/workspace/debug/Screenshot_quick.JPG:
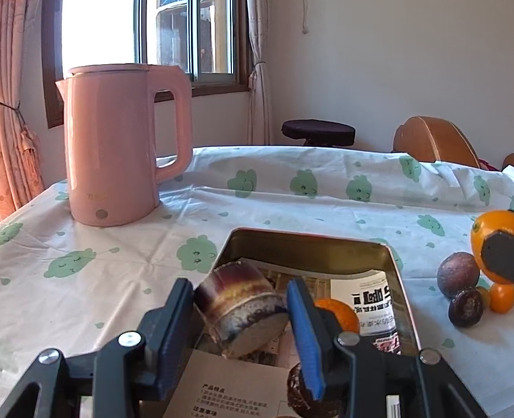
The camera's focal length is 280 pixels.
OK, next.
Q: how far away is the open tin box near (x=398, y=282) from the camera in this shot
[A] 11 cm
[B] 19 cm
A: [B] 19 cm
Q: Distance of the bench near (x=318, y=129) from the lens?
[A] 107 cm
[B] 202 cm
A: [B] 202 cm
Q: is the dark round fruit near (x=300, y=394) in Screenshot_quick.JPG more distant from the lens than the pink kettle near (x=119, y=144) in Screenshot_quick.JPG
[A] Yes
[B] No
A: [B] No
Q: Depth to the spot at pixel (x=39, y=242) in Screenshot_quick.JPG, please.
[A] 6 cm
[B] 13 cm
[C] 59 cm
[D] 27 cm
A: [D] 27 cm
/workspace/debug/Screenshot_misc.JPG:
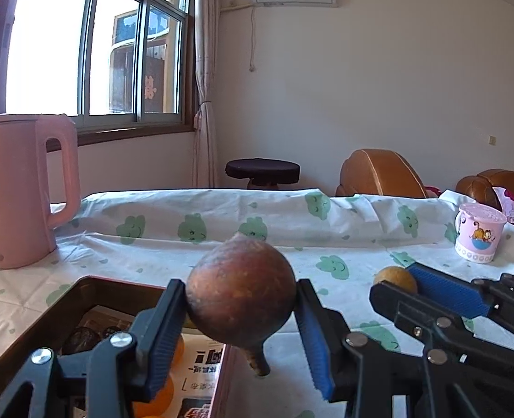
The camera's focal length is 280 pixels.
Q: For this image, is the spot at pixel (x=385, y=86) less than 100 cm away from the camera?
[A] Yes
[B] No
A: [B] No
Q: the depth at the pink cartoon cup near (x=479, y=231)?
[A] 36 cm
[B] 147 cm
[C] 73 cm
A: [A] 36 cm
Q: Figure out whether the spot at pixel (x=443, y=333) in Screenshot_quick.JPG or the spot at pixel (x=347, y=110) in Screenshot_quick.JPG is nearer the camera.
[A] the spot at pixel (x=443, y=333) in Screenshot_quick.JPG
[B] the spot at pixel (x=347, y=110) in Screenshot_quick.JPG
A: [A] the spot at pixel (x=443, y=333) in Screenshot_quick.JPG
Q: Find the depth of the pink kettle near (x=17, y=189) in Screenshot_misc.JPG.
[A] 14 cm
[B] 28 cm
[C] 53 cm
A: [B] 28 cm
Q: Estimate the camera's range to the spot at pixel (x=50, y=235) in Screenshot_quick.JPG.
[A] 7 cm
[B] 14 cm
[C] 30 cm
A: [C] 30 cm
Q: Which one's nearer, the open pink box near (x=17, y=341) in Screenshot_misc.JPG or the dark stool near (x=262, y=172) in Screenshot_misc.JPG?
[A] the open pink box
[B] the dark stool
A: [A] the open pink box
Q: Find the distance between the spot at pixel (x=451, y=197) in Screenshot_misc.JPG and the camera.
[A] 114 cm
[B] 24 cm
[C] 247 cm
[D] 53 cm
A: [D] 53 cm
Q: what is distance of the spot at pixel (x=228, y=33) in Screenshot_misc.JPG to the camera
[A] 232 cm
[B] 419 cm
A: [A] 232 cm
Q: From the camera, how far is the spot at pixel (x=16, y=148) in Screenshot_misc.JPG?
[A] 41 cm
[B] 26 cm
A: [B] 26 cm
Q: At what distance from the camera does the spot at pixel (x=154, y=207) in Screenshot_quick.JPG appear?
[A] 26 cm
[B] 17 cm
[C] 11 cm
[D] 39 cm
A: [D] 39 cm
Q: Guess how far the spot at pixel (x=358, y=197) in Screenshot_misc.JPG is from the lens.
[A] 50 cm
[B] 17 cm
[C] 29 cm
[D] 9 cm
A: [A] 50 cm
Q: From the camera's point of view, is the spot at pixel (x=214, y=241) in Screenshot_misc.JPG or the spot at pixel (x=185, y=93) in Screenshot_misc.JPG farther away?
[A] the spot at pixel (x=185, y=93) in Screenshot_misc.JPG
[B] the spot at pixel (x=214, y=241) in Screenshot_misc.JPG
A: [A] the spot at pixel (x=185, y=93) in Screenshot_misc.JPG
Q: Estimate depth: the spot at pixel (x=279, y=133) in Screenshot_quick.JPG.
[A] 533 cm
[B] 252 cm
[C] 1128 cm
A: [B] 252 cm
